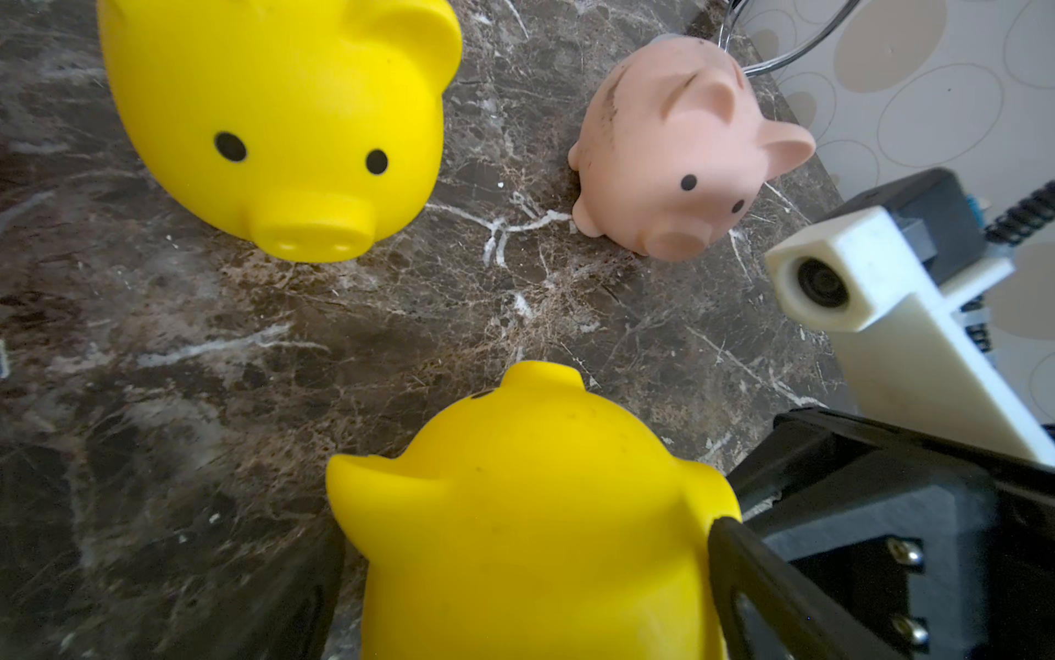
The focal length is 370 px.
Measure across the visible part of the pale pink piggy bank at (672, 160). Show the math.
Real size ≈ 10.5 cm
Edge pixels: (599, 89), (736, 222)
Size in pixels = √((736 - 599)² + (222 - 89)²) = 191 px
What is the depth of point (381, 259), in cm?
18.5
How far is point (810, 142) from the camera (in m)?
0.18
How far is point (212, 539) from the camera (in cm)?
12.6
